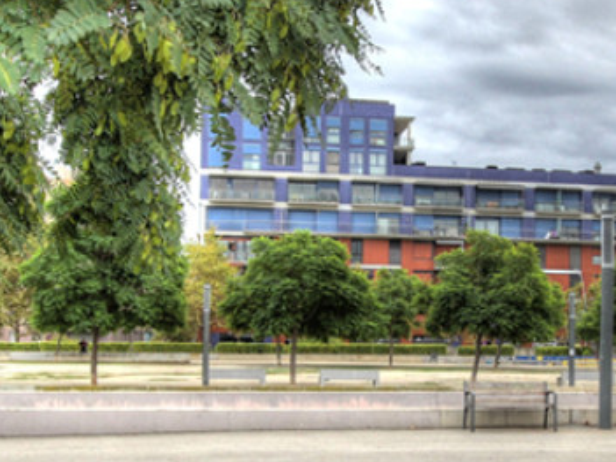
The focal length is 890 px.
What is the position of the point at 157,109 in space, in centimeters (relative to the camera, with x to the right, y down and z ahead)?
(-53, -43, 334)

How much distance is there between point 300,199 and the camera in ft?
250

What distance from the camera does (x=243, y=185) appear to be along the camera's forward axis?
7558cm

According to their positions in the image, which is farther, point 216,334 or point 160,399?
point 216,334

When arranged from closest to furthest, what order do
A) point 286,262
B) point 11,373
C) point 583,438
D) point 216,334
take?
point 583,438 < point 286,262 < point 11,373 < point 216,334

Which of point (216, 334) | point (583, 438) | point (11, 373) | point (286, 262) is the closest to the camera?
point (583, 438)

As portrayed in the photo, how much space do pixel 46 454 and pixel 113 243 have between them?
8306 millimetres

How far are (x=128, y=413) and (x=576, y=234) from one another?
2705 inches

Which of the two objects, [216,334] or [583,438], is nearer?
[583,438]

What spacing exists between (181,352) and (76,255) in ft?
155

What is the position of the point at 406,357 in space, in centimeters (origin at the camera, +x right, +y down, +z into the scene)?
(620, 786, 5417)

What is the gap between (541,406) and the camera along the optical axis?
14875 mm

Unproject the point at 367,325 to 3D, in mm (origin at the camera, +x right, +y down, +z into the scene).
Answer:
(1954, 3019, 27768)

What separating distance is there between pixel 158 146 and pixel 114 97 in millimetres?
272

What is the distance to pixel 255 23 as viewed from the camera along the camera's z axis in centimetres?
324

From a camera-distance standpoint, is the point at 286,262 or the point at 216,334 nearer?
the point at 286,262

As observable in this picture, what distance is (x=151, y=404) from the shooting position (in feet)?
49.2

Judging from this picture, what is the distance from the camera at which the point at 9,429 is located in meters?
14.2

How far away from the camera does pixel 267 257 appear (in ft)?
91.1

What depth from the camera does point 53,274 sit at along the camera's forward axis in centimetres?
2349

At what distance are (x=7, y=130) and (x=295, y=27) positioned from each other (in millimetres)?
1095

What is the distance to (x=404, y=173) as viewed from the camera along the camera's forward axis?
78.5 metres

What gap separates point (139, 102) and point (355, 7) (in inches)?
40.0
